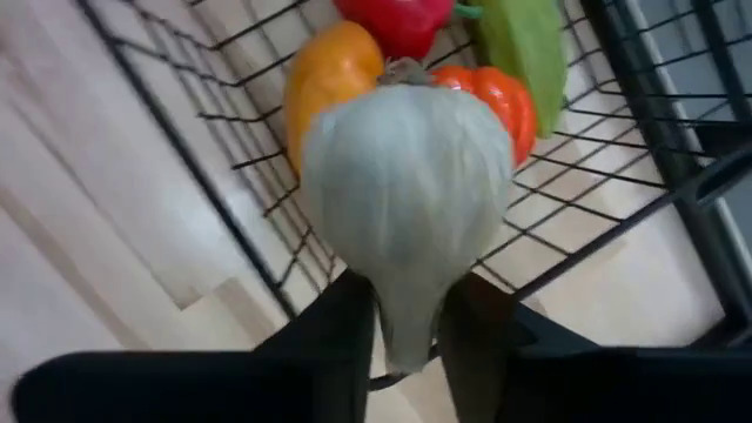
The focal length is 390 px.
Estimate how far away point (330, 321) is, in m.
0.07
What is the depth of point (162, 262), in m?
0.25
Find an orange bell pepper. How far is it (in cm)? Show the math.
Location: (495, 87)
Endpoints: (463, 67), (534, 140)
Size in the image = sqrt((534 - 463)^2 + (140 - 67)^2) = 102 px
Actual size: about 5.6 cm
Depth = focal length * actual size / size in the image = 390 * 5.6 / 102 = 21.4 cm
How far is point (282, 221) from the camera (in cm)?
26.5
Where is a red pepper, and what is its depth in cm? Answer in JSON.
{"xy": [403, 22], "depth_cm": 20.6}
